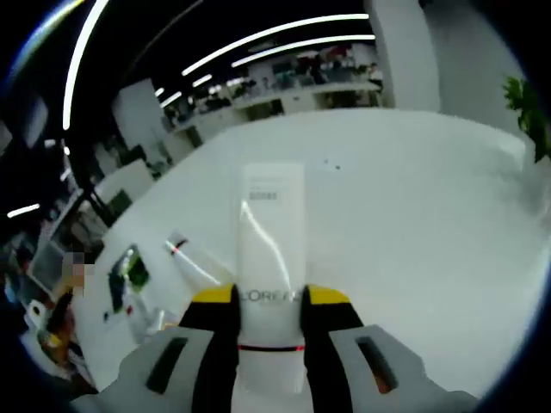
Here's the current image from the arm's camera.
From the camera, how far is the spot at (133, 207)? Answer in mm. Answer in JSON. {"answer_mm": 537}
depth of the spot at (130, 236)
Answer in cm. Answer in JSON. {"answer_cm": 37.8}
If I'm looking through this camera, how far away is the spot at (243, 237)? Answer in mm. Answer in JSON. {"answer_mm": 101}
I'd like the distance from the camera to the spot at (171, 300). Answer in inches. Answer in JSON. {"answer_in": 7.9}
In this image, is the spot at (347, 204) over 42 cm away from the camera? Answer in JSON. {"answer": false}
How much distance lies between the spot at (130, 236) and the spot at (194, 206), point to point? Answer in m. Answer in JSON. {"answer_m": 0.223}
